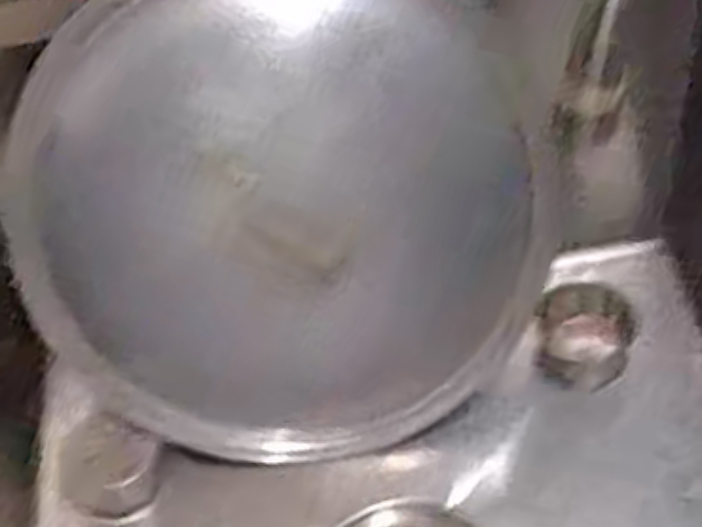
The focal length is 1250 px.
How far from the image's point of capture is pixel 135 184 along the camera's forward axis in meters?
0.799

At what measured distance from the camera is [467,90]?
0.785 meters

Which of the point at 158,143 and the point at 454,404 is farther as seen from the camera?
the point at 454,404

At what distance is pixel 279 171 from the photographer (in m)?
0.789

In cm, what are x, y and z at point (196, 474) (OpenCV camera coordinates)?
(-10.4, 14.3, 85.2)

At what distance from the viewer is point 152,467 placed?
2.797 ft

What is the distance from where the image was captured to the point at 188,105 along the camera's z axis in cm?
77.0

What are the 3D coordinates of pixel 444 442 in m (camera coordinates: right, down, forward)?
(0.065, 0.124, 0.864)

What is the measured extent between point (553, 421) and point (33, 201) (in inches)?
15.13

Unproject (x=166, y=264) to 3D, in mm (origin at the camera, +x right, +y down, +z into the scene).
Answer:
(-120, 1, 818)

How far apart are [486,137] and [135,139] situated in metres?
0.221

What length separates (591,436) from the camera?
875mm

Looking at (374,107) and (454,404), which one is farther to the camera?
(454,404)

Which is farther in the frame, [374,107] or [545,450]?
[545,450]

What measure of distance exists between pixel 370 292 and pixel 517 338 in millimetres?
122

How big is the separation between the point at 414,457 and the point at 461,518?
2.11 inches

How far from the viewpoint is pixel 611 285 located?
0.912m

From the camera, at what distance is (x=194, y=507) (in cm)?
85.3

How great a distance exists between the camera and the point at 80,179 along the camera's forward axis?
80.1cm

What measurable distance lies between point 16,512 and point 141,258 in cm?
19.9

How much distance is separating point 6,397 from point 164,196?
0.598 ft
